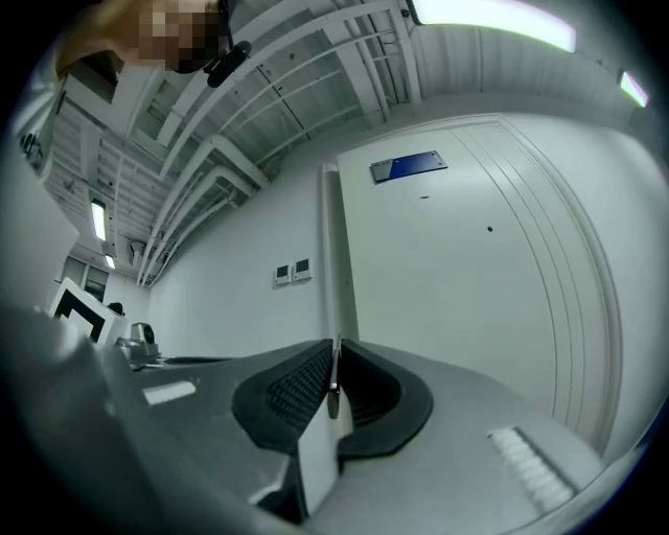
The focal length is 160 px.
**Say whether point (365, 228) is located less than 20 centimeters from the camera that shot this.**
No.

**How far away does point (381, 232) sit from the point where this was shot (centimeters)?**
46 centimeters.

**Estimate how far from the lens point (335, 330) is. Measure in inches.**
19 inches.

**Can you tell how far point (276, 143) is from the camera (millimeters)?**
1007 millimeters.

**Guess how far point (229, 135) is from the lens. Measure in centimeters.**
74 centimeters.

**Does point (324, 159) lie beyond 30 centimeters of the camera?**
Yes.

